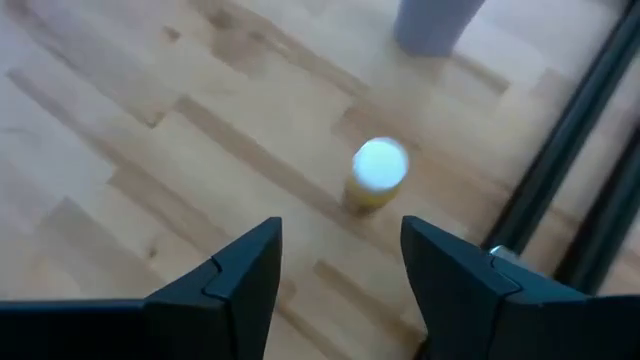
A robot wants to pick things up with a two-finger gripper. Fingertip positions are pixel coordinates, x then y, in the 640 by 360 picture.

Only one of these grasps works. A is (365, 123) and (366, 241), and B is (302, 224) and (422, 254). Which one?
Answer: A

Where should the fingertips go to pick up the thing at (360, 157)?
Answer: [[336, 161], [409, 198]]

